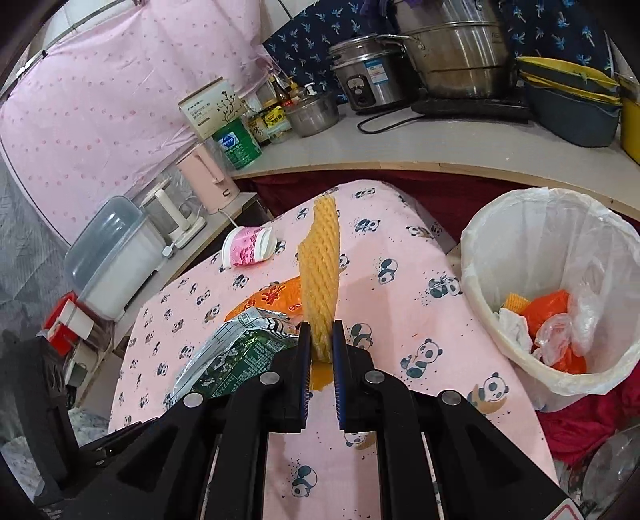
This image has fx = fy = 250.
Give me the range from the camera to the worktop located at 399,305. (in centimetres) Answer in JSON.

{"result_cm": 23.2}

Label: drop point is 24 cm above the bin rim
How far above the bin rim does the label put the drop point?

The label puts it 24 cm above the bin rim.

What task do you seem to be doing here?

Putting rubbish in a bin

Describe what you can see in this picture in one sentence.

A black gripper holds a yellow, textured strip over a pink panda-print cloth with packets and a paper cup on it, beside a lined bin and a counter with cookware.

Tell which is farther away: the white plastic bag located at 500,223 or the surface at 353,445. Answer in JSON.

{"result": "white plastic bag located at 500,223"}

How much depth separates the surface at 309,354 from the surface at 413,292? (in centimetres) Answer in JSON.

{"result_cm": 13.8}

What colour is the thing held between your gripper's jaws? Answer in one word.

Yellow

